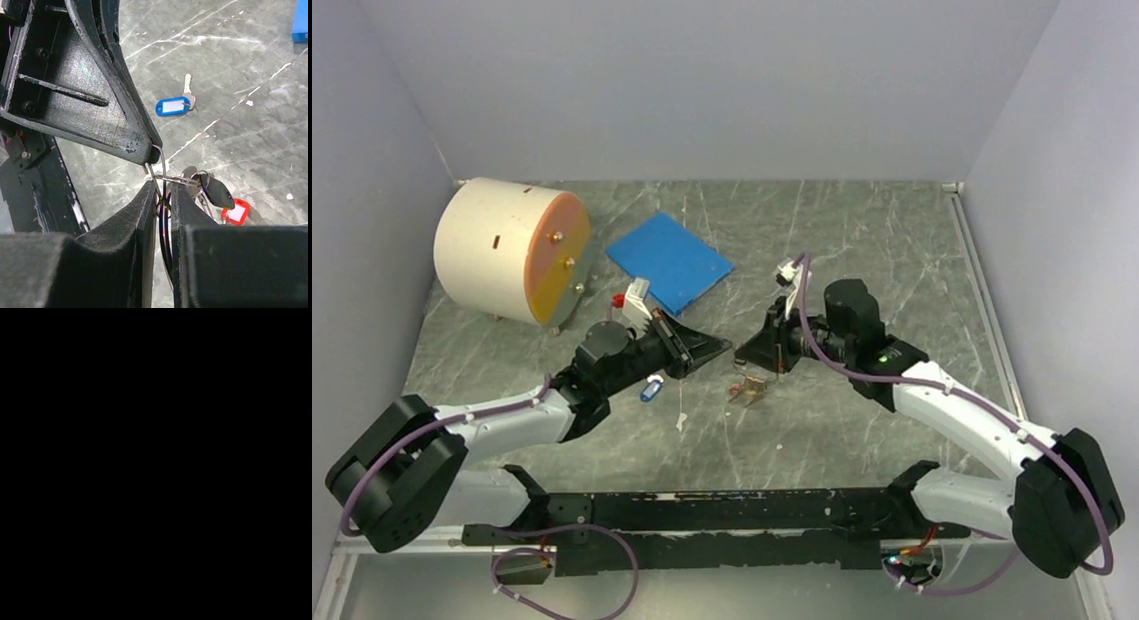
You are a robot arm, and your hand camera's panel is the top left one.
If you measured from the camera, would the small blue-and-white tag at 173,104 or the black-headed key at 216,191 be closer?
The black-headed key is closest.
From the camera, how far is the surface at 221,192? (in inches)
I'd say 7.3in.
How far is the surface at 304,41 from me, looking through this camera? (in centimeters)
The surface at 304,41 sits about 29.0cm away.
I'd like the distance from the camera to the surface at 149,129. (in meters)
0.142m from the camera.
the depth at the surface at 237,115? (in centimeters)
31.0cm.
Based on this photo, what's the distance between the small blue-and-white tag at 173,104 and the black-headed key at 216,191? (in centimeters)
It comes to 19.4cm.
